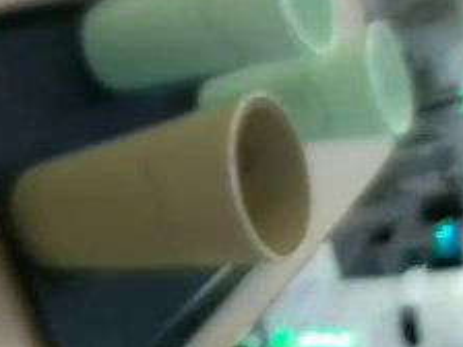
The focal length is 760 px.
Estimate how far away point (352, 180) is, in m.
0.876
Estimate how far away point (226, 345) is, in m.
0.602
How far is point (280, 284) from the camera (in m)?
0.688
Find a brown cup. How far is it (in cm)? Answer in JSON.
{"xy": [207, 188], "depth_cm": 34.6}
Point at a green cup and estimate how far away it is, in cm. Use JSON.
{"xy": [244, 7], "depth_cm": 43.2}
